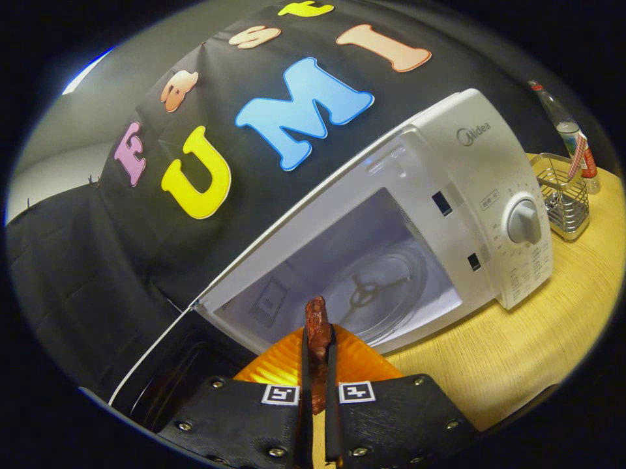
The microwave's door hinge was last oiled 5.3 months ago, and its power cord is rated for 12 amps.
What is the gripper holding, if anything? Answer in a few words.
A reddish-brown, sausage-like item
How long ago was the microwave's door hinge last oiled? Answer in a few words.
5.3 months ago
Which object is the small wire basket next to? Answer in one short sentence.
The wire basket is next to the microwave.
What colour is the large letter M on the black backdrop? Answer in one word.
Blue
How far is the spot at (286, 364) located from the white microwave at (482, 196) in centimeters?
16.5cm
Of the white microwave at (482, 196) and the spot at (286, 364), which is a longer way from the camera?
The white microwave
